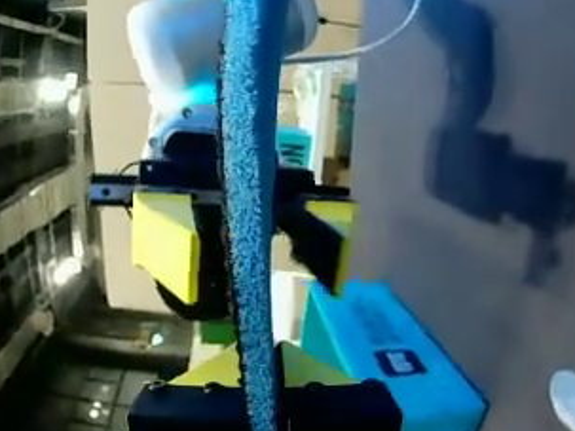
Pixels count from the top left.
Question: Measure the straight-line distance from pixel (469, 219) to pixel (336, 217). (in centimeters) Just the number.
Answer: 32.0

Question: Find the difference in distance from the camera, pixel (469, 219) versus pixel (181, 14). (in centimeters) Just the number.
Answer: 14.4

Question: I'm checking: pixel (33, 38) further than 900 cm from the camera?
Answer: Nope

